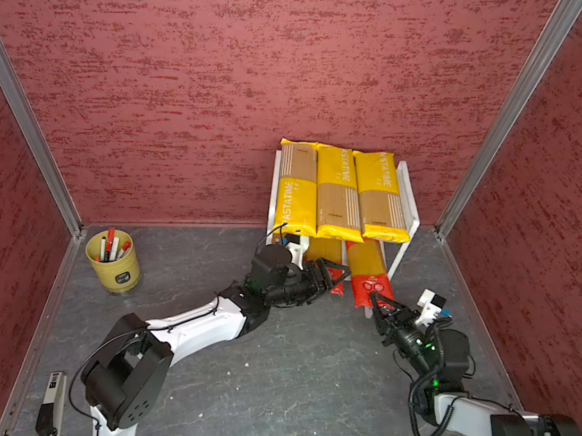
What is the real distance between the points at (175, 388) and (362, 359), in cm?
45.9
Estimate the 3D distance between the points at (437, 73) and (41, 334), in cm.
118.8
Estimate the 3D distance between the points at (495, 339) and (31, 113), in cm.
133.8
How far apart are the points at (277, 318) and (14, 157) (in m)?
0.777
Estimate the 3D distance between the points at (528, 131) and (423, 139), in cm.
22.6
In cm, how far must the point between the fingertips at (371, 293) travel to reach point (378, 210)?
18.3
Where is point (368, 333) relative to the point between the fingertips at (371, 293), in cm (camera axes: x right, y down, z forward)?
4.4, 11.6, 15.7
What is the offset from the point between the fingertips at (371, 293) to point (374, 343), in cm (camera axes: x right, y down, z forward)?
5.3, 13.9, 13.8
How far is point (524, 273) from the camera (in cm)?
91.7
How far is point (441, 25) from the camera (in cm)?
81.0
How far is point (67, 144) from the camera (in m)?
1.045
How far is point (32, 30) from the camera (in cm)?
82.4
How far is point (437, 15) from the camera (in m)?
0.795
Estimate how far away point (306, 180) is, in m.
0.834
